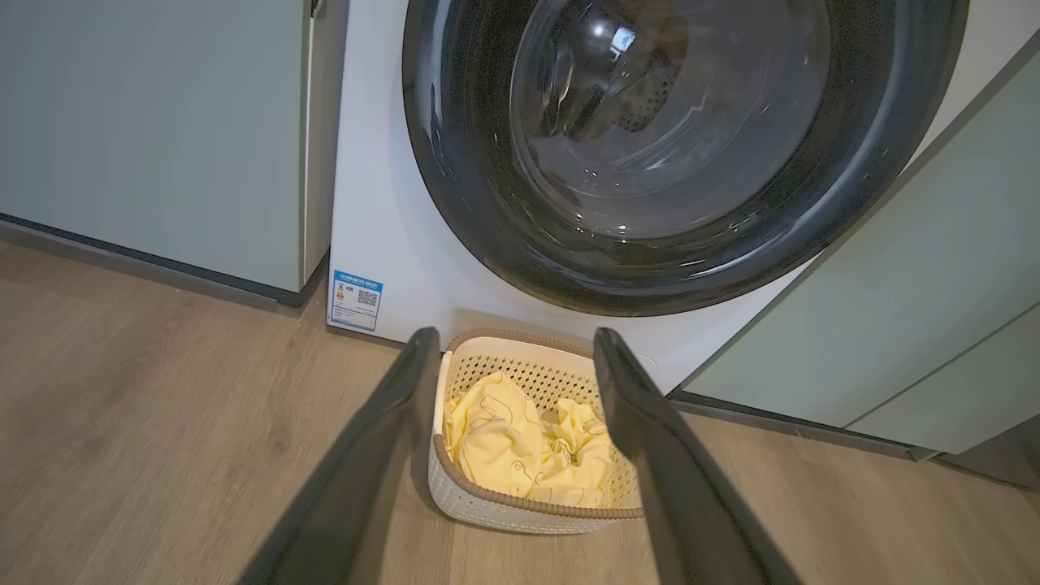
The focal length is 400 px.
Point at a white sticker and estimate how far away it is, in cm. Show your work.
Position in the image: (355, 291)
Endpoints: (332, 296), (379, 305)
Size in the image = √((379 − 332)² + (305 − 296)²) = 48 px
Physical size ≈ 6.8 cm
Depth = focal length × physical size ÷ size in the image = 400 × 6.8 ÷ 48 = 56.7 cm
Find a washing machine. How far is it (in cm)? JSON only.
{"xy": [612, 155], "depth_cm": 44.3}
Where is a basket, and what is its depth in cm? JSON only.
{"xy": [547, 364], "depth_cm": 60.5}
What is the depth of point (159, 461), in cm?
45.6
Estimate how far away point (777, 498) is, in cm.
71.9
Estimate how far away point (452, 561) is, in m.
0.475
